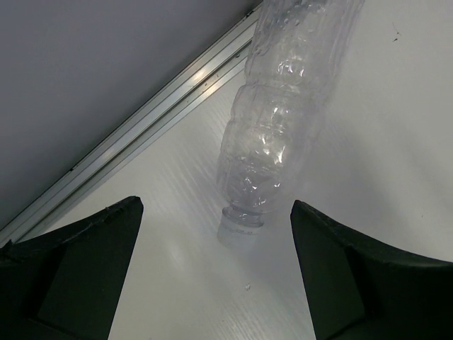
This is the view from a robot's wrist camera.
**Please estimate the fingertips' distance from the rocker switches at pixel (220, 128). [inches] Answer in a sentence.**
I can't see the rocker switches here.

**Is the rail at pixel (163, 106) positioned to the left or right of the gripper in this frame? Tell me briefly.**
From what I can see, left.

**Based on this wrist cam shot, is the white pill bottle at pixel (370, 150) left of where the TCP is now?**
I don't see any white pill bottle in this image.

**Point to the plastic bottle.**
(283, 120)

